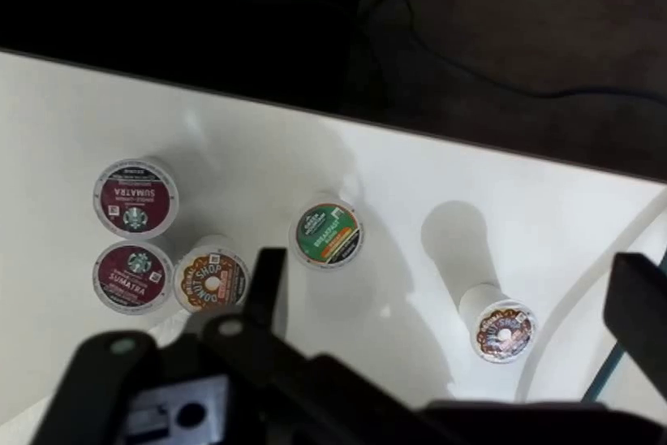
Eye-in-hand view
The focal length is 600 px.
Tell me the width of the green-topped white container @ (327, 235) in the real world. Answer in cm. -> 4.8 cm
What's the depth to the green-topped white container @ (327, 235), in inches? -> 15.1 in
